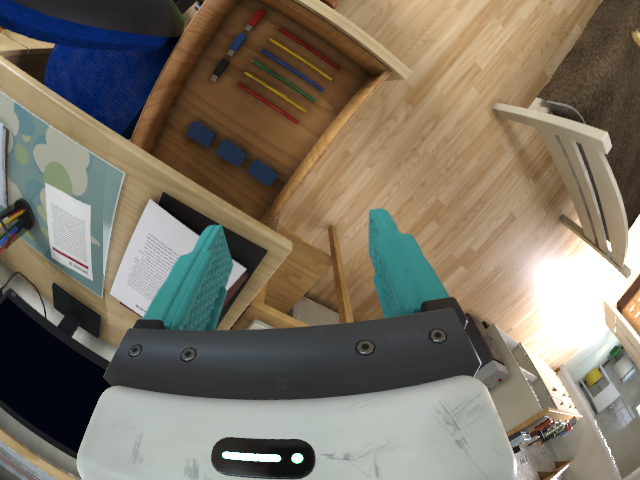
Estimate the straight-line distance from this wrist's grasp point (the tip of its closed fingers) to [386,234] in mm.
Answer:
53

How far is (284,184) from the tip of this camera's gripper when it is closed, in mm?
467

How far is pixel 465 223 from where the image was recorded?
4.341ft

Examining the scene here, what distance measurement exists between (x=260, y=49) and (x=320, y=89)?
0.481ft

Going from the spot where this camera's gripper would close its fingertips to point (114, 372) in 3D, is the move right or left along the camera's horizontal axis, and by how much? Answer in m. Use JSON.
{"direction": "left", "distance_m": 0.041}

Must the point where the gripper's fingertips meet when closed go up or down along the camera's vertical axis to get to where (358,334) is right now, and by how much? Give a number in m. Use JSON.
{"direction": "down", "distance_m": 0.023}

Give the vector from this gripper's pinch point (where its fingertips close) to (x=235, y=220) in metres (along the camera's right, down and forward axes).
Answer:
(-0.127, -0.032, 0.290)

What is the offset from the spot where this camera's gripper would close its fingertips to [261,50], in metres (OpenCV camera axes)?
(-0.101, -0.368, 0.291)

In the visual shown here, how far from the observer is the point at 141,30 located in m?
0.25

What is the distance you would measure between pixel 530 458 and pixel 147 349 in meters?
3.29

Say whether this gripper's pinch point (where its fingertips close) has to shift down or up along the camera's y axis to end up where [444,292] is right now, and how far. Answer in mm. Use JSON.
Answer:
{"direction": "down", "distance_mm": 18}

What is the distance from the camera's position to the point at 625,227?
61.6cm

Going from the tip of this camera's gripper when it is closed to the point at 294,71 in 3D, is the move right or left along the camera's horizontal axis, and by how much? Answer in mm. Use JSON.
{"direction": "left", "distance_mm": 37}

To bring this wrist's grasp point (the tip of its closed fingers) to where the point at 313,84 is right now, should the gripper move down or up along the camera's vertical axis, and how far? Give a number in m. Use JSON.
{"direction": "up", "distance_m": 0.305}

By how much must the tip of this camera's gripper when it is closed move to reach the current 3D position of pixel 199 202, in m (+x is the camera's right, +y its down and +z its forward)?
(-0.185, -0.061, 0.271)

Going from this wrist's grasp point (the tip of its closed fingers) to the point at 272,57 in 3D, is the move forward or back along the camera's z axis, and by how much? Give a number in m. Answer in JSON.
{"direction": "forward", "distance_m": 0.300}

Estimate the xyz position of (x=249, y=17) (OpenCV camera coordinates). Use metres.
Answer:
(-0.139, -0.438, 0.410)

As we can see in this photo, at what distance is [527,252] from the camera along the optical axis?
1449mm

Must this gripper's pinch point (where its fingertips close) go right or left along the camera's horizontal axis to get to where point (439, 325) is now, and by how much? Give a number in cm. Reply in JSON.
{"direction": "right", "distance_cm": 4.2}
